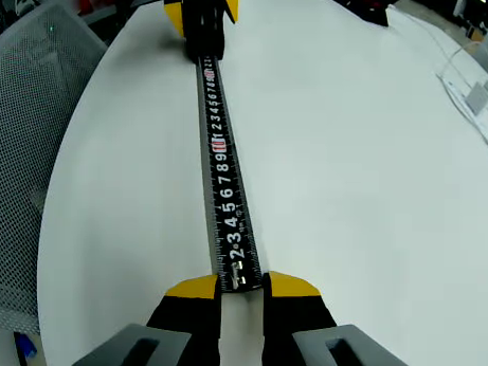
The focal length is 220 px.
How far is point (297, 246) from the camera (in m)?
0.137
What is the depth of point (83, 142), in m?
0.187
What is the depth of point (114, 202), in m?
0.153
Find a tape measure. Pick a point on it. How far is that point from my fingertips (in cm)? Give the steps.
Where the fingertips would meet: at (249, 264), depth ~ 12.5 cm
Tape measure: at (230, 224), depth ~ 13.2 cm
Forward = object depth - fingertip depth = 13.2 - 12.5 = 0.7 cm
Right of the fingertips ~ -1.2 cm
Down from the fingertips ~ -2.4 cm
Distance = sqrt(forward**2 + right**2 + down**2) = sqrt(0.7**2 + (-1.2)**2 + (-2.4)**2) = 2.8 cm
